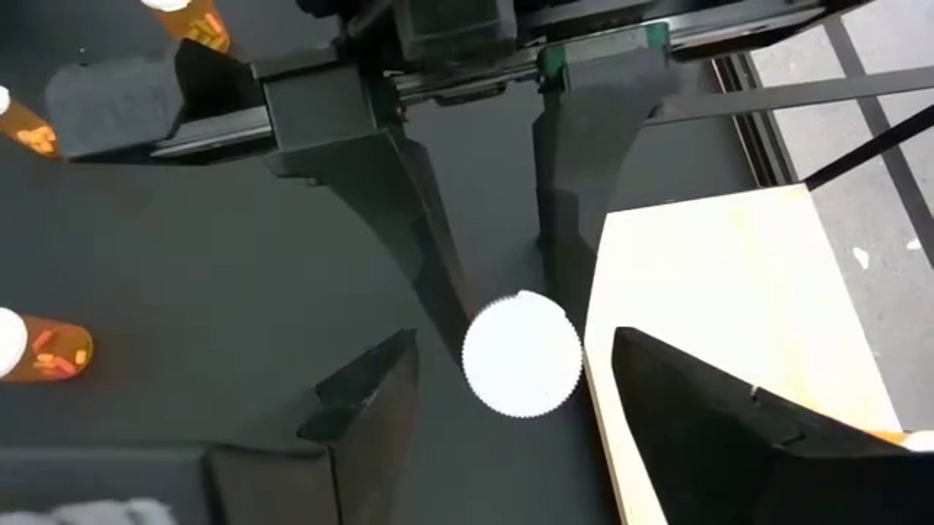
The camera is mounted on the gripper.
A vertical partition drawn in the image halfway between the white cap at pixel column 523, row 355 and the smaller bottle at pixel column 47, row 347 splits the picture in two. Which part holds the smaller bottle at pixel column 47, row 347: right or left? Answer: left
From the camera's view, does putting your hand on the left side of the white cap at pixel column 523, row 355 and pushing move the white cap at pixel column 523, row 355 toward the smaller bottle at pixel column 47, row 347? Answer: no
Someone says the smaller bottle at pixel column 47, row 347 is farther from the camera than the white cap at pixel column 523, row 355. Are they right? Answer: yes
